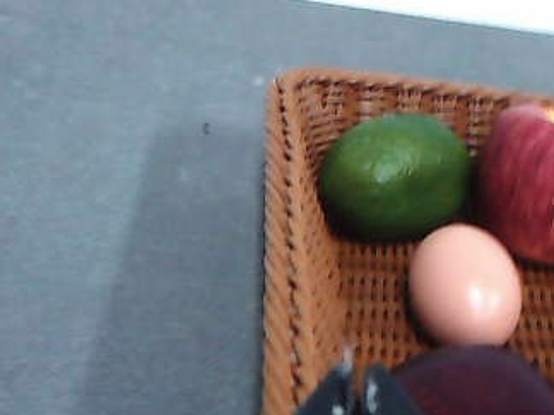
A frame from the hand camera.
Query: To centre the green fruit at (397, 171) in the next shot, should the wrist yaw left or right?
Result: right
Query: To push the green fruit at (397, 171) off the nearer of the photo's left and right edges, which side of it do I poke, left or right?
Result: left
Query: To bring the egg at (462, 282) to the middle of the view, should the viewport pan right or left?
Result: right
